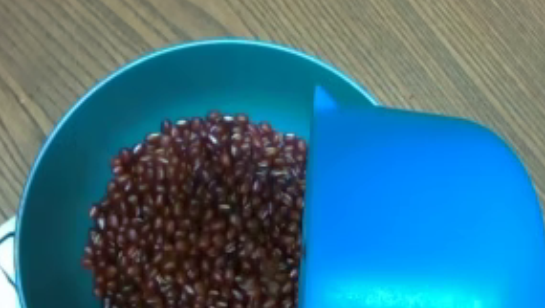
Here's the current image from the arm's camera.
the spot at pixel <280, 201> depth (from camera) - 30.3 cm
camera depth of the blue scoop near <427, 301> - 9.3 cm
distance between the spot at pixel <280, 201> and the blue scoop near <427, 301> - 21.1 cm
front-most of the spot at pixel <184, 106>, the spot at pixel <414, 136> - the spot at pixel <414, 136>
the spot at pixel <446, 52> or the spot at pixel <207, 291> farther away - the spot at pixel <446, 52>
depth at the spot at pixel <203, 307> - 29.1 cm
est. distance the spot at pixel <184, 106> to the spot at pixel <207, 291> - 8.9 cm
